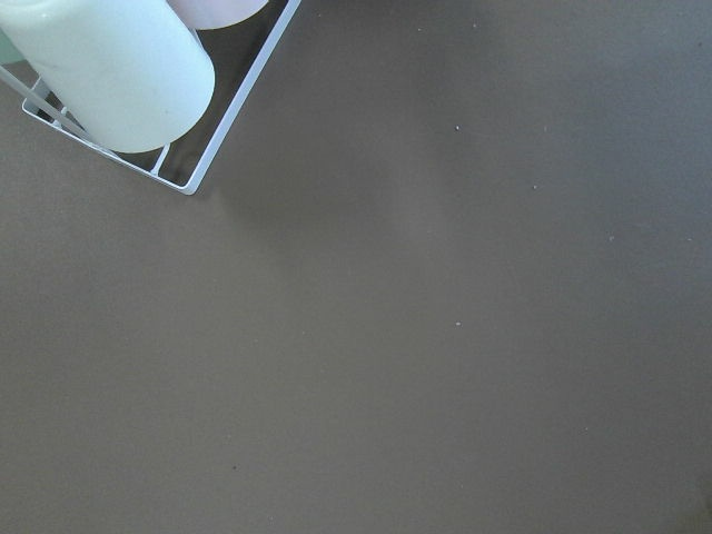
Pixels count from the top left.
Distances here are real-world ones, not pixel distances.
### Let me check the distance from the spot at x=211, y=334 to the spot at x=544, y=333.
21.5 cm.

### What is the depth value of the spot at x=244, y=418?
32.9 cm.

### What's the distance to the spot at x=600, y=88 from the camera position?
35.7 cm.

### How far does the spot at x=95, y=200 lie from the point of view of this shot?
35.2 cm.

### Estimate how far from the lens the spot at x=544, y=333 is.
33.3 cm.

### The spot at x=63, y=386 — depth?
33.4 cm.

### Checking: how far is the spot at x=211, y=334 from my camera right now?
33.7 cm.

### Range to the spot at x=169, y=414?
33.0 cm.

